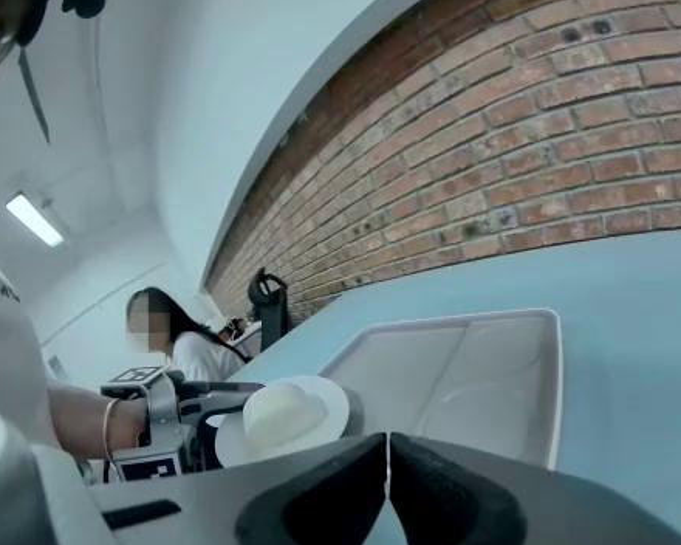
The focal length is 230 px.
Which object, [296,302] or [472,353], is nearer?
[472,353]

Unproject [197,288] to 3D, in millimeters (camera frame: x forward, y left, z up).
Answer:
(3349, 2127, -178)

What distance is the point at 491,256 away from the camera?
1.782ft

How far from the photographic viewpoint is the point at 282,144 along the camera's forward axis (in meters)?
0.986

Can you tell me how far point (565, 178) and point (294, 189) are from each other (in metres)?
0.968

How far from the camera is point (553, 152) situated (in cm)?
35.8

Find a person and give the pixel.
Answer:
(175,335)

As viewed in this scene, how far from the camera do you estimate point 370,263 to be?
2.928ft

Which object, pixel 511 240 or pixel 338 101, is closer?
pixel 511 240

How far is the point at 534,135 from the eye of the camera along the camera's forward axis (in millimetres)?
376

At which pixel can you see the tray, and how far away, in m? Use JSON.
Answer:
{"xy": [469, 378], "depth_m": 0.188}

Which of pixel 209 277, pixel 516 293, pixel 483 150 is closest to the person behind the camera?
pixel 516 293

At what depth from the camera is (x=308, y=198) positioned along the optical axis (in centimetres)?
100.3

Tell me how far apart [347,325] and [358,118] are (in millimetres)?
621

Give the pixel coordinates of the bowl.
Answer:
(287,415)

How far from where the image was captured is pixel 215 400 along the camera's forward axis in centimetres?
22.2

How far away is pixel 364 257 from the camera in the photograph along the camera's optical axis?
2.966ft

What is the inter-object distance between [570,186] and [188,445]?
73.8 cm

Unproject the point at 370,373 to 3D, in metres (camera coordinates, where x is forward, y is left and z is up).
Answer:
(0.295, -0.038, -0.137)

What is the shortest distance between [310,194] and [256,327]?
0.989 meters
